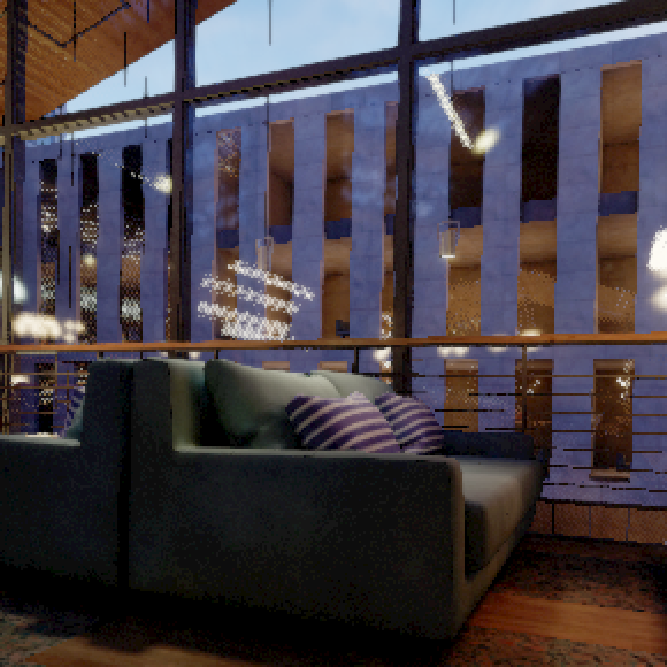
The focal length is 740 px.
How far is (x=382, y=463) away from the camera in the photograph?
205 centimetres

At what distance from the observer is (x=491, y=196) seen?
22.9 meters

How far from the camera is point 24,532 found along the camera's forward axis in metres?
2.43

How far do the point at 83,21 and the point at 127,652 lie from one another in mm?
9162

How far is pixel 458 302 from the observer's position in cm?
2993

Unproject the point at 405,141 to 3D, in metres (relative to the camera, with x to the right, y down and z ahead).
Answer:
(0.49, -1.41, 5.88)

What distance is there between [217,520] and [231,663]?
425mm

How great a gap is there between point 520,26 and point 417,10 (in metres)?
0.83

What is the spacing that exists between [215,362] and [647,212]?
833 inches

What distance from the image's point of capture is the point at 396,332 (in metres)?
5.75

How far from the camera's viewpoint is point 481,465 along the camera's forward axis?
3.41 meters

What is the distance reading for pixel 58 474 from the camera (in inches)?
94.5

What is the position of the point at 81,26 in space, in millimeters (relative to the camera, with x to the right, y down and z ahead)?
(-3251, -3843, 9412)

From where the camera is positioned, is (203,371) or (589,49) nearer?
(203,371)

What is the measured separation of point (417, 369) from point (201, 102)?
17169mm

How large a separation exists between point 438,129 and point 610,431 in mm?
12431

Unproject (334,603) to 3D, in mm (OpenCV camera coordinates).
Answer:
(-5, 776, 2046)

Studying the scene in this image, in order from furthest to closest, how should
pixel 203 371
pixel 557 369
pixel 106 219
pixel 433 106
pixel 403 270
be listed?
pixel 106 219
pixel 433 106
pixel 557 369
pixel 403 270
pixel 203 371

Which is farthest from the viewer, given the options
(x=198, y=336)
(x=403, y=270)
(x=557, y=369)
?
(x=198, y=336)

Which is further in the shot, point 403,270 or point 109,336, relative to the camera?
point 109,336

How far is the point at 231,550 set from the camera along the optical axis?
2.16 metres

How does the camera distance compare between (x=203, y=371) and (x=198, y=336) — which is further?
(x=198, y=336)

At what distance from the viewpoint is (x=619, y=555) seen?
12.6ft
